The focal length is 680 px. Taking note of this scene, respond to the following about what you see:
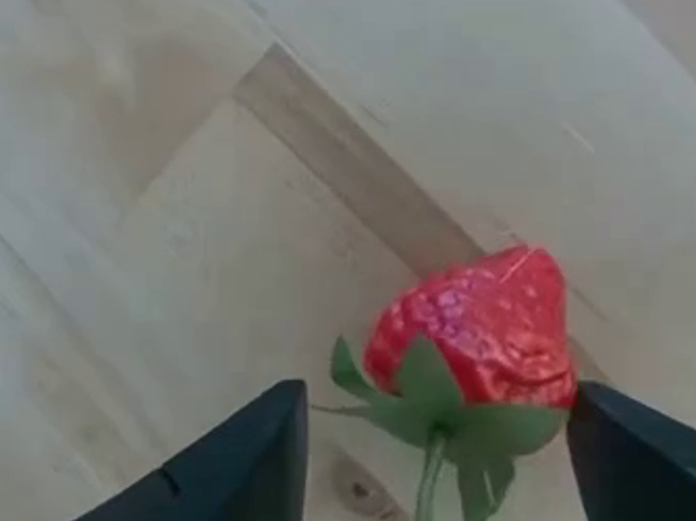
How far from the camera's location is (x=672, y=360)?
11.3cm

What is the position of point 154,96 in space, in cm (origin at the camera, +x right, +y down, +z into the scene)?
(-3.3, -2.8, 12.1)

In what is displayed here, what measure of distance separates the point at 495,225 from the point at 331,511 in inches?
2.41

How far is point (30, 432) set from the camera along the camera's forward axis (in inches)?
5.22

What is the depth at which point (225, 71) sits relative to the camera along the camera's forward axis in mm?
119

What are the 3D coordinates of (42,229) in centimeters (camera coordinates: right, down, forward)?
(-5.5, -0.6, 12.7)

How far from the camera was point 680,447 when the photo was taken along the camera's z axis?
0.259ft

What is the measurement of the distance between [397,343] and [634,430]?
0.034 meters

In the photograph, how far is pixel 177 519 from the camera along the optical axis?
0.062 m

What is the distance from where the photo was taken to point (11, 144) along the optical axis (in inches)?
4.97

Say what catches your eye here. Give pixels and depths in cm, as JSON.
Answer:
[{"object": "strawberry", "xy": [470, 347], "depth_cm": 9.1}]

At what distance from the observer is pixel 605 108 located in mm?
110

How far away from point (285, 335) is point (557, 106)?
0.201 ft

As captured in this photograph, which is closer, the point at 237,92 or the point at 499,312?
the point at 499,312

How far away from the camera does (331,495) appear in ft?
0.410

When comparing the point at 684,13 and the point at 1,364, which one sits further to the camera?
the point at 1,364

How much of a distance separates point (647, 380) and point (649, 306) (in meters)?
0.013
